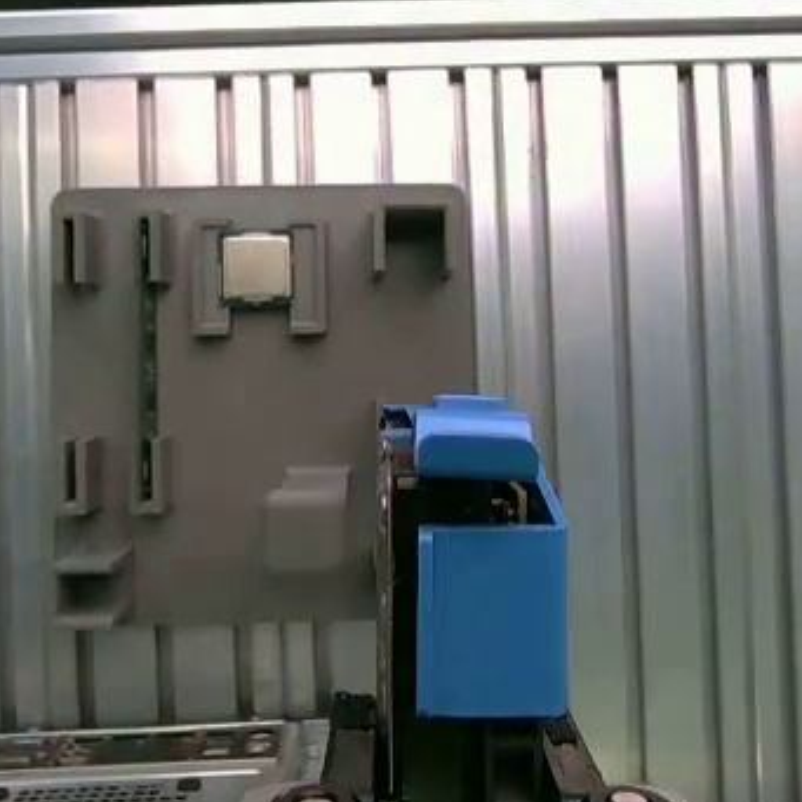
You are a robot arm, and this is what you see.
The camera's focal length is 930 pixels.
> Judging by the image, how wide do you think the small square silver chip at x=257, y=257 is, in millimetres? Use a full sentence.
To grasp the small square silver chip at x=257, y=257, the gripper must open about 33 mm.
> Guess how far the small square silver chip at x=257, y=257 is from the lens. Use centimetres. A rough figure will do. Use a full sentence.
The small square silver chip at x=257, y=257 appears at a camera distance of 45 cm.
